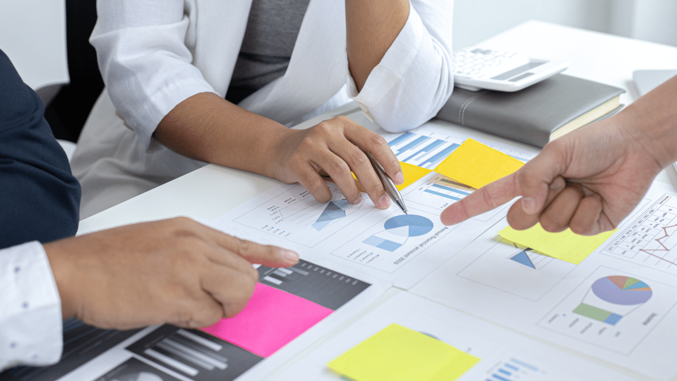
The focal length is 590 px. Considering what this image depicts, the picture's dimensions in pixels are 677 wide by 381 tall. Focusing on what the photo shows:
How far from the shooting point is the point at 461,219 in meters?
0.66

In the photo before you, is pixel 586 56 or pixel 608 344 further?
pixel 586 56

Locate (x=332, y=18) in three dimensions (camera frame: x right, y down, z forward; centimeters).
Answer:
(-1, -32, 109)

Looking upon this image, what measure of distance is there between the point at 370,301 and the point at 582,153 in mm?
273

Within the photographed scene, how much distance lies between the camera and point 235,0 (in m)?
1.06

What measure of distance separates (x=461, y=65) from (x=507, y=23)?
192 cm

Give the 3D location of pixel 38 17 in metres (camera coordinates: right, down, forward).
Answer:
(-1.07, -0.62, 2.11)

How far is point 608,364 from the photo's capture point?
48cm

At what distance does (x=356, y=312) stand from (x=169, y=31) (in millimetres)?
657

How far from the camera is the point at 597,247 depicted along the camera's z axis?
66 centimetres

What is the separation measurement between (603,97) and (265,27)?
64 centimetres

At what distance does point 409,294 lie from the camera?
0.59 metres

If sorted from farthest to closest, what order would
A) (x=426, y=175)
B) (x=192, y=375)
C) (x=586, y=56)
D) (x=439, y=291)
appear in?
(x=586, y=56) > (x=426, y=175) > (x=439, y=291) > (x=192, y=375)

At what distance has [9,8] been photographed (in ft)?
6.59

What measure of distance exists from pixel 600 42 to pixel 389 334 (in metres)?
1.14

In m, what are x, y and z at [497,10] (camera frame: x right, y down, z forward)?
(0.77, -0.87, 2.82)

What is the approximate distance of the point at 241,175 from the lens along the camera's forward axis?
0.89 m

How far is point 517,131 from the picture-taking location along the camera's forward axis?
94cm

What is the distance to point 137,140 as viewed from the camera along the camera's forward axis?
1.21 metres

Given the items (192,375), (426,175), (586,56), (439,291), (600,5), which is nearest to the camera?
(192,375)

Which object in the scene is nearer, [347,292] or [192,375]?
[192,375]

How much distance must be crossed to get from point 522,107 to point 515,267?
0.42 meters

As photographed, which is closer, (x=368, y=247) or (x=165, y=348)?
(x=165, y=348)
